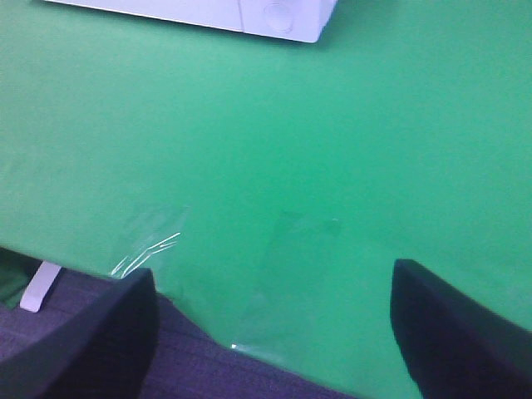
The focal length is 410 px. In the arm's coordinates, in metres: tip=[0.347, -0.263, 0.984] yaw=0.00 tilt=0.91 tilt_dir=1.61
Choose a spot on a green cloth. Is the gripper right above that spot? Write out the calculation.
Green cloth: pixel (349, 125)
Spot straight below the gripper: (273, 385)
Gap right in the image ≈ 0.082 m
Gap up in the image ≈ 0.239 m
Image right, in the arm's axes = (cos(yaw), sin(yaw)) = (cos(0.00), sin(0.00)) = (1.000, 0.000)
Image up, in the arm's axes = (-sin(yaw), cos(yaw)) = (0.000, 1.000)
Move = gap right × image right + gap up × image up = 0.082 × (1.000, 0.000) + 0.239 × (0.000, 1.000) = (0.082, 0.239) m
New position = tip + move = (0.347, -0.263) + (0.082, 0.239) = (0.429, -0.024) m
Distance to move = √(0.082² + 0.239²) = 0.253 m
Lined up (within 0.02 m)? 0.253 ≥ 0.02, so no
